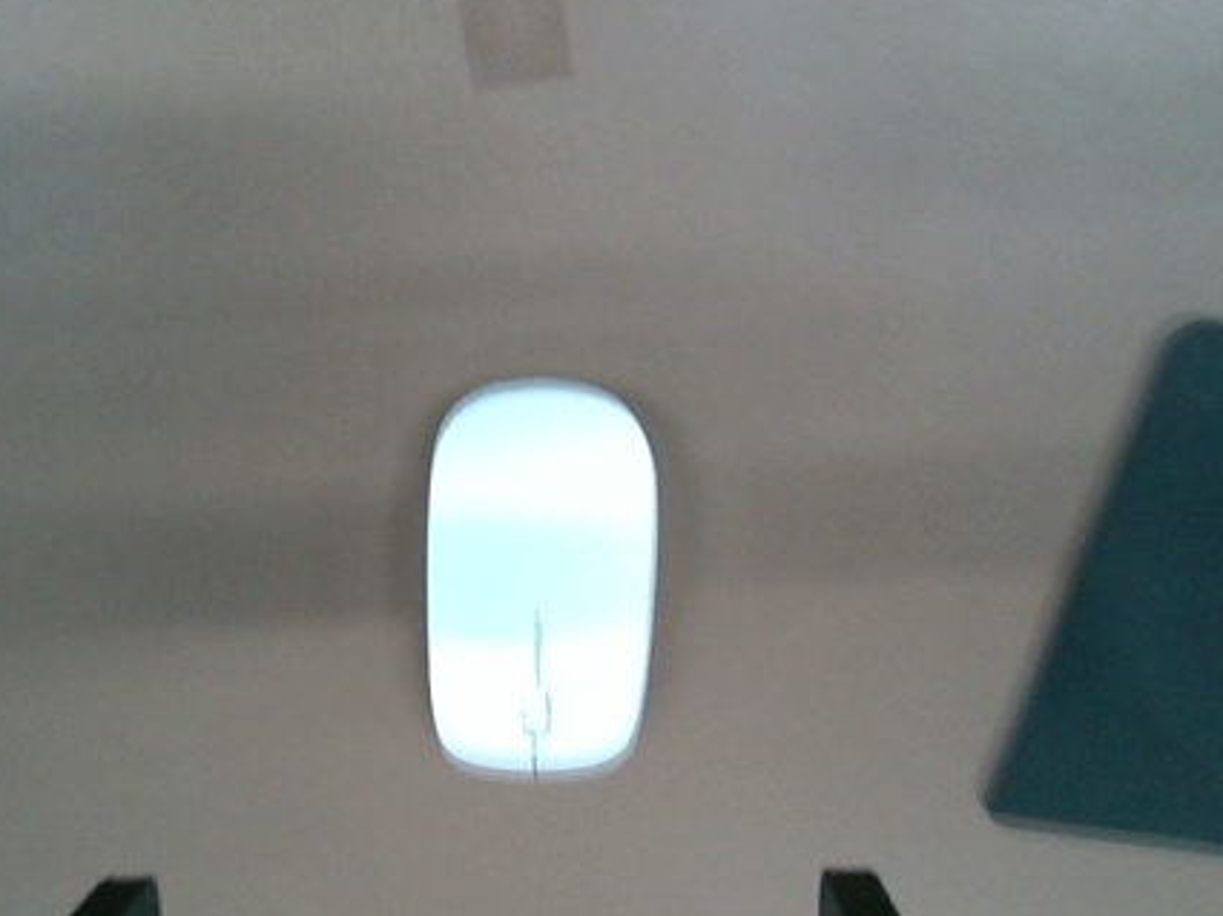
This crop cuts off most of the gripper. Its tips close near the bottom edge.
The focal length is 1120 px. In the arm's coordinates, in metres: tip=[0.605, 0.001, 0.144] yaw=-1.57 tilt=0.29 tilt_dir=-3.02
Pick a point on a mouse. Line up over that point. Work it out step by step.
Mouse: at (541, 584)
Spot straight below the gripper: (505, 524)
Gap right in the picture ≈ 0.009 m
Gap up in the picture ≈ -0.017 m
Picture right, in the arm's axes = (cos(yaw), sin(yaw)) = (cos(-1.57), sin(-1.57)) = (0.001, -1.000)
Picture up, in the arm's axes = (-sin(yaw), cos(yaw)) = (1.000, 0.001)
Move = gap right × picture right + gap up × picture up = 0.009 × (0.001, -1.000) + (-0.017) × (1.000, 0.001) = (-0.017, -0.009) m
Target = tip + move = (0.605, 0.001) + (-0.017, -0.009) = (0.588, -0.008) m
Length of the move = √((-0.017)² + (-0.009)²) = 0.019 m
Lined up before moving (within 0.02 m)? 0.019 < 0.02, so yes
